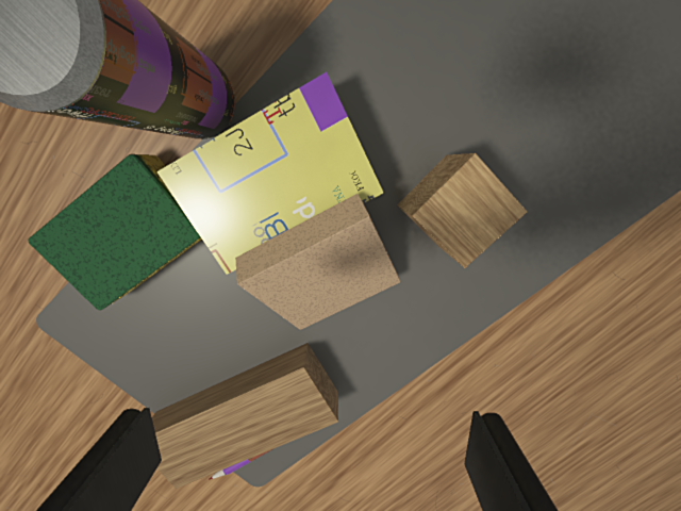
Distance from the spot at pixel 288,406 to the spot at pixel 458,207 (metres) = 0.204
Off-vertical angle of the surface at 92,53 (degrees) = 45
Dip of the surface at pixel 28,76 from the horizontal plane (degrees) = 0
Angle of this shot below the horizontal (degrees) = 73
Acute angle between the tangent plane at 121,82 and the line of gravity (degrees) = 0
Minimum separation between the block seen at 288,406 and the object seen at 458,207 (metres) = 0.141
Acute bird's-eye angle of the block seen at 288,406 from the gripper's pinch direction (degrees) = 27
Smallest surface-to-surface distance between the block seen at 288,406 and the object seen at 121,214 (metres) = 0.112
